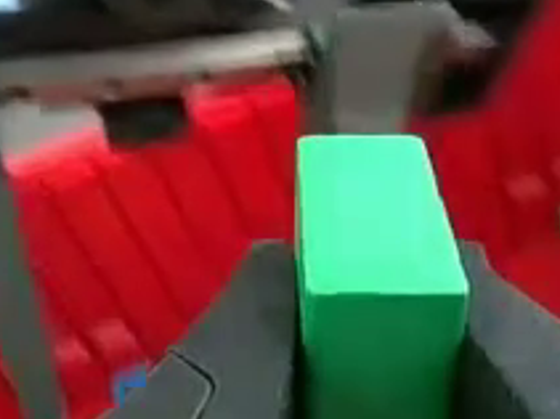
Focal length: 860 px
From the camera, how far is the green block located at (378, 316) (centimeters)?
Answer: 8 cm or so.
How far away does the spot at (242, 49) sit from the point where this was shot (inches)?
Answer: 8 in from the camera.
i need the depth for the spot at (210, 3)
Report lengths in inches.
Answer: Roughly 8 in.
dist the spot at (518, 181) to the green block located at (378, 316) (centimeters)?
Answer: Around 52 cm, point to point.
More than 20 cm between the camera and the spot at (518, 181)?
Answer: yes
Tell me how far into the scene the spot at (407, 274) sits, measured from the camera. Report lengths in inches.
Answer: I'd estimate 3 in.
